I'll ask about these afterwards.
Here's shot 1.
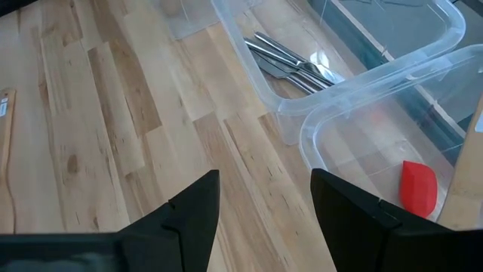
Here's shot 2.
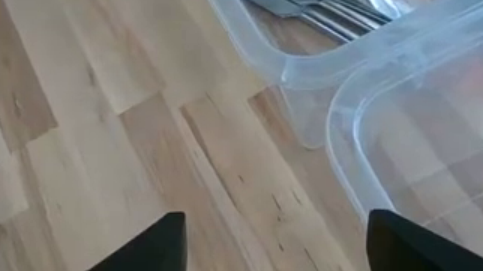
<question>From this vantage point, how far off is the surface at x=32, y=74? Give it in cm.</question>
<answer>40.4cm</answer>
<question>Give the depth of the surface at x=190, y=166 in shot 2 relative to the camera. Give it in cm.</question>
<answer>35.2cm</answer>
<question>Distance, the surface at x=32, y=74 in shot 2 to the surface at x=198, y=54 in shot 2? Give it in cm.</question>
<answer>14.2cm</answer>
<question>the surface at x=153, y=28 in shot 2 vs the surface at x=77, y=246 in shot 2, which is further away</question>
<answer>the surface at x=153, y=28 in shot 2</answer>
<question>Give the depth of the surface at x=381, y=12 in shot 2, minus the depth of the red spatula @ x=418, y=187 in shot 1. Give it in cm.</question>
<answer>8.7cm</answer>
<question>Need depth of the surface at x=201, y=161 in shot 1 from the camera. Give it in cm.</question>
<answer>35.4cm</answer>
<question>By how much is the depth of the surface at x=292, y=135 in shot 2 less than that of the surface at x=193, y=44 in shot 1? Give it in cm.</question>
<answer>9.2cm</answer>
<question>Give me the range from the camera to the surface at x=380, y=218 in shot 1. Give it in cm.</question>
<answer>6.3cm</answer>
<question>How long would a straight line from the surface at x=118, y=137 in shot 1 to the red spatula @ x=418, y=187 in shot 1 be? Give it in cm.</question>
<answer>42.5cm</answer>
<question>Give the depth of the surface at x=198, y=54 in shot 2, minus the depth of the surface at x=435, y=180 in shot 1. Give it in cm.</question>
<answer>9.6cm</answer>
